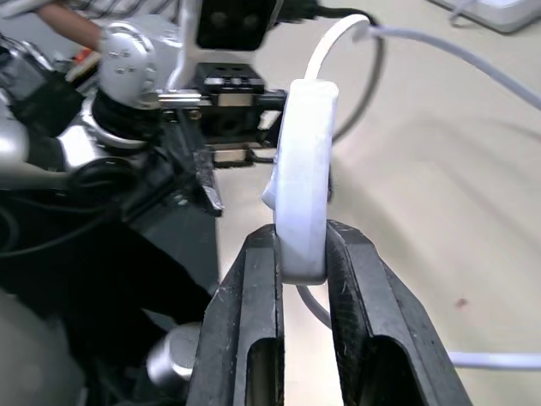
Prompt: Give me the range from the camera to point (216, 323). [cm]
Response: 6.3 centimeters

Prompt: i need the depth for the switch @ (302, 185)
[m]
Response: 0.093 meters

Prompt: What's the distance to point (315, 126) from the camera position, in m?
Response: 0.097 meters

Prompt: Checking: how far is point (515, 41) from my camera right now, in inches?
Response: 12.2 inches

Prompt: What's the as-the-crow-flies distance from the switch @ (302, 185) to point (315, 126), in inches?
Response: 0.7 inches

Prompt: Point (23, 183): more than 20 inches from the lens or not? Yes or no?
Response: no

